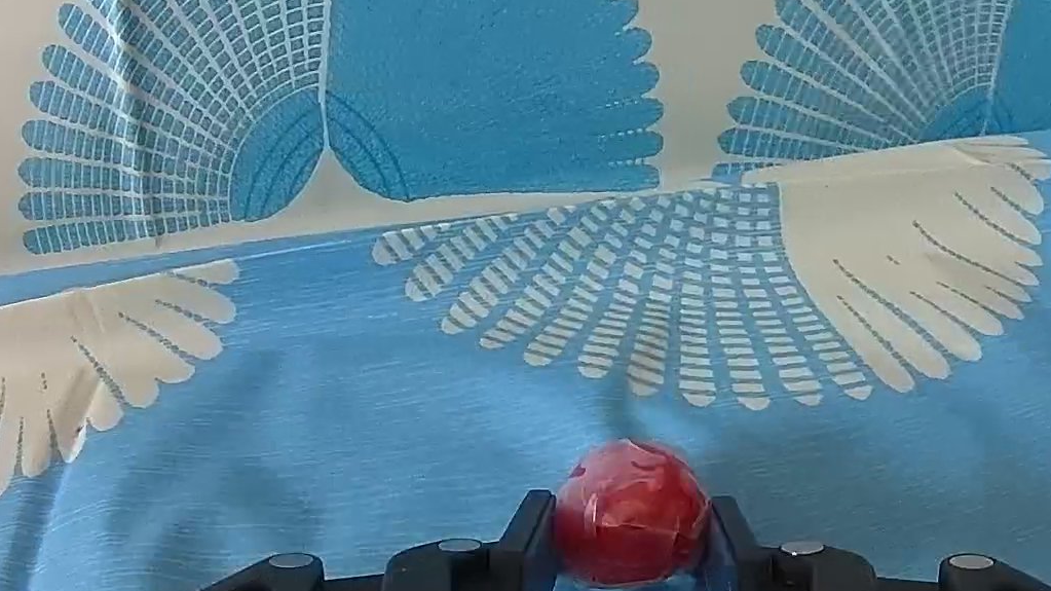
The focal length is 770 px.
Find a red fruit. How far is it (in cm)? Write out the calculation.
Position in the image: (630, 514)
Edge pixels: (624, 586), (636, 442)
Apparent span = sqrt((636 - 624)**2 + (586 - 442)**2) = 144 px
Real span ~ 2.6 cm
Depth = focal length * real span / apparent span = 770 * 2.6 / 144 = 13.9 cm
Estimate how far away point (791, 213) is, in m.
0.268
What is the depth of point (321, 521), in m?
0.166
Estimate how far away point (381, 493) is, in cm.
17.4
